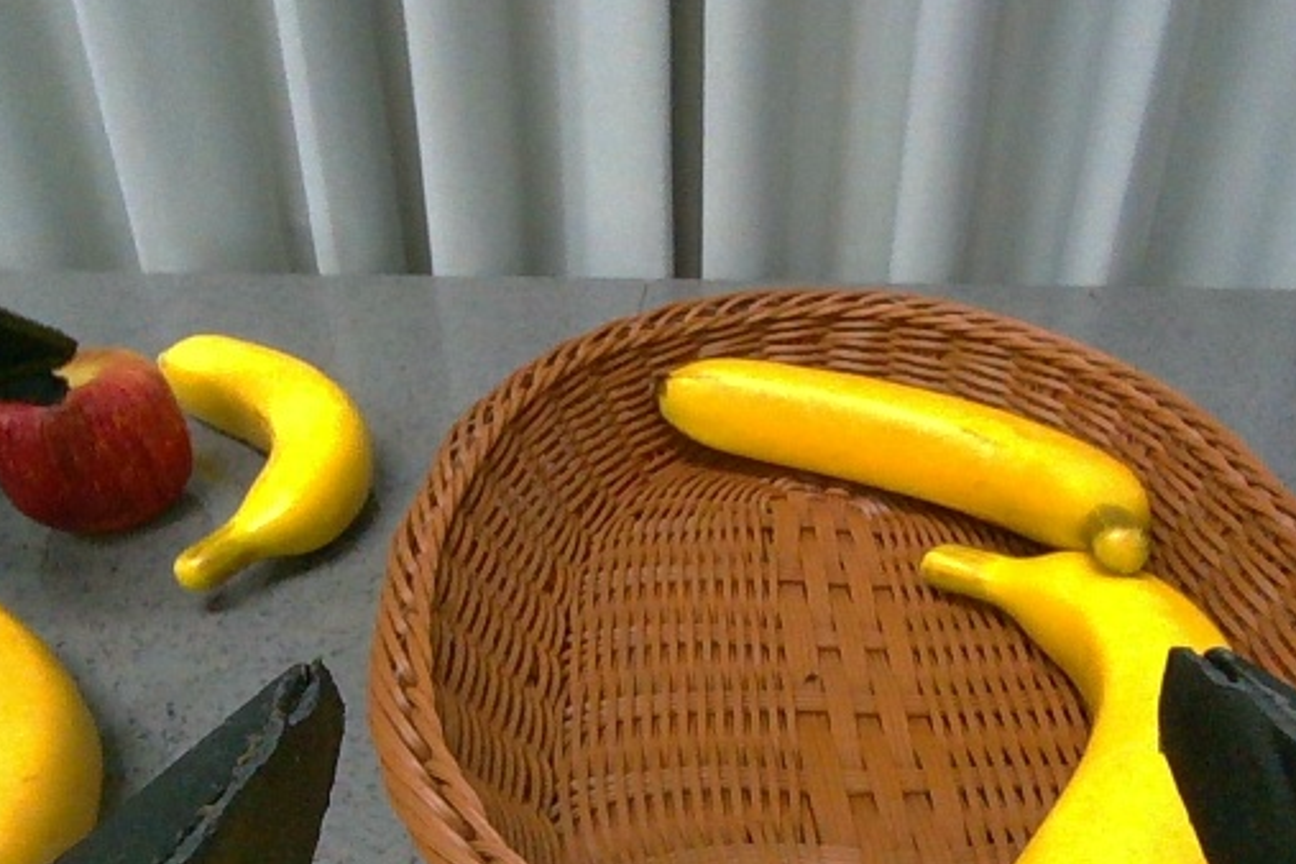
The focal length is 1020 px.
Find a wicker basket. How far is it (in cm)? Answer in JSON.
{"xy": [719, 770], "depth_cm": 27.4}
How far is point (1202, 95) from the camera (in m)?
0.584
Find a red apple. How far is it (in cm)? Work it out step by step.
Pixel: (93, 463)
Edge pixels: (65, 396), (129, 524)
Span in the image = √((129 - 65)² + (524 - 396)²) = 143 px
Real span ≈ 5.4 cm
Distance = focal length × real span / span in the image = 1020 × 5.4 / 143 = 38.5 cm
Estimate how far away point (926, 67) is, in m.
0.572
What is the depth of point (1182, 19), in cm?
54.1
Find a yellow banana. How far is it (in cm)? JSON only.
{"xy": [14, 747], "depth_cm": 25.3}
